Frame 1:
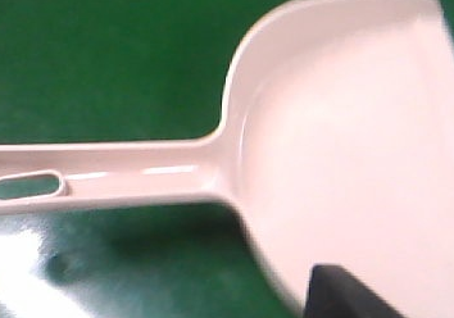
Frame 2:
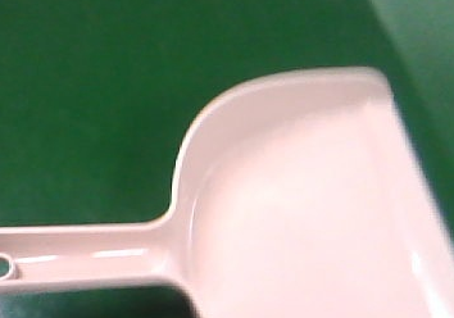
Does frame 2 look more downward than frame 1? no
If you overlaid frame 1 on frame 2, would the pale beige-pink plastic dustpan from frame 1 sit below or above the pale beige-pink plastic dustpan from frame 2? above
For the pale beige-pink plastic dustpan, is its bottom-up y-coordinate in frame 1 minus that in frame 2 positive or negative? positive
